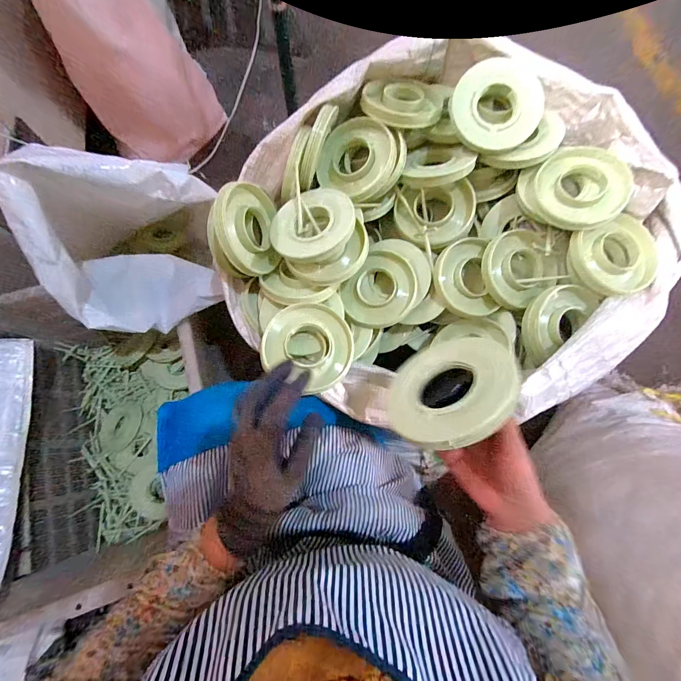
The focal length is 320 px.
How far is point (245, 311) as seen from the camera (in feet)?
1.709

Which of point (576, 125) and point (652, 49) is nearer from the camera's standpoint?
point (576, 125)

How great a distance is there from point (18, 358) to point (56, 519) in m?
0.355

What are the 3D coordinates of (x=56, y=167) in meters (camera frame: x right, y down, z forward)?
(-0.416, -0.253, 0.463)

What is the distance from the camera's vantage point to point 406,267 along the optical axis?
52.5 centimetres

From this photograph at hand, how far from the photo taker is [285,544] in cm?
37.7

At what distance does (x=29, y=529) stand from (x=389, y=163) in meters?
0.948

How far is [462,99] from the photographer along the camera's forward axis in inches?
18.92

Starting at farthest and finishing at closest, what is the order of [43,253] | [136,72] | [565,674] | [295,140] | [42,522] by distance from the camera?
[136,72], [42,522], [43,253], [295,140], [565,674]

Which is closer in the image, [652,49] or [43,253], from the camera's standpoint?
[43,253]

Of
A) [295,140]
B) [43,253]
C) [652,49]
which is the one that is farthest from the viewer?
[652,49]

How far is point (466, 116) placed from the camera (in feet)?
1.592

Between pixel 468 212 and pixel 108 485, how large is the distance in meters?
1.038

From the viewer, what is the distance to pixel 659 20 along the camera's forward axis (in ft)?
4.784

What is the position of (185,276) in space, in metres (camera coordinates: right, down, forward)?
(-0.352, -0.146, 0.718)

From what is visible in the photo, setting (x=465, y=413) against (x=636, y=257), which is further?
(x=636, y=257)

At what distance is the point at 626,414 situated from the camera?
0.698 metres

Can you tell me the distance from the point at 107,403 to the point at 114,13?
966mm

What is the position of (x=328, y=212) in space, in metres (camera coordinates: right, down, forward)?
(-0.017, -0.190, 0.471)

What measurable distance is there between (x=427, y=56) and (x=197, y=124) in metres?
0.907

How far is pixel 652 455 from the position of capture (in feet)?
1.761

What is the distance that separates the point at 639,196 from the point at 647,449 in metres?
0.433

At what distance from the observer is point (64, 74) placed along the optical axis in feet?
2.973
